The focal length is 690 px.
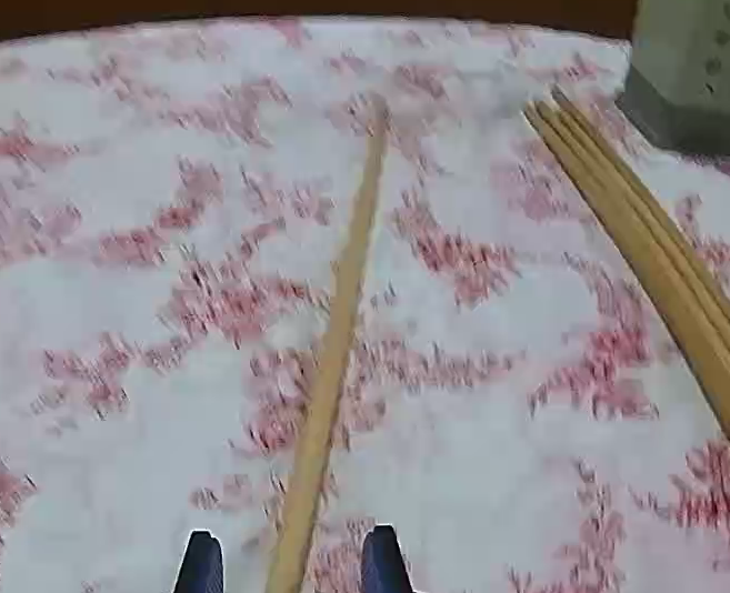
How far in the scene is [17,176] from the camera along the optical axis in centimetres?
25.0

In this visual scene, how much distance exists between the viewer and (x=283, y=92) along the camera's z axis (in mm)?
309

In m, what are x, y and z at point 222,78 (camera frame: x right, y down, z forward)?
(-0.068, -0.109, 0.322)

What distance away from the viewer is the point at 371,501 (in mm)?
151

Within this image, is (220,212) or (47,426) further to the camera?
(220,212)

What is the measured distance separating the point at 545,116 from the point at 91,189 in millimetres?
200

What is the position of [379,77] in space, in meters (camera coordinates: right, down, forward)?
(0.009, -0.109, 0.327)

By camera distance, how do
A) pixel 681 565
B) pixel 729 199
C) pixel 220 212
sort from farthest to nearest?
pixel 729 199 → pixel 220 212 → pixel 681 565

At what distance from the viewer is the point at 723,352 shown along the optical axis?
7.48 inches

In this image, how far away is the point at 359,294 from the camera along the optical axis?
204 mm

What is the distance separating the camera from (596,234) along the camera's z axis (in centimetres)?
24.0

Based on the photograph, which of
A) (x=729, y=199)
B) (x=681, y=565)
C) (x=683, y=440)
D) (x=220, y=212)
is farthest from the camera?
(x=729, y=199)

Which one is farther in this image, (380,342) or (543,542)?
(380,342)

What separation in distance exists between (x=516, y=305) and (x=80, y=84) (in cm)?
24.7

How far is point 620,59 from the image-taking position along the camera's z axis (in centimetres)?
38.4

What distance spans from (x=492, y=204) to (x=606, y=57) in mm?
204

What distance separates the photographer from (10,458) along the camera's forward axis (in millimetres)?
151

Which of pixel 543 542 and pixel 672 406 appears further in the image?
pixel 672 406

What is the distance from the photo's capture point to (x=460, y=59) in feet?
1.163

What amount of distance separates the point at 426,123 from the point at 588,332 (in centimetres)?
13.2

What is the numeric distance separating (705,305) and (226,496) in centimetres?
16.1

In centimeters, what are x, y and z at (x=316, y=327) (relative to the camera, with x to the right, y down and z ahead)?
(-1.4, 0.9, 19.3)

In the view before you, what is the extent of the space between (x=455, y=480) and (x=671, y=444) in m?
0.064
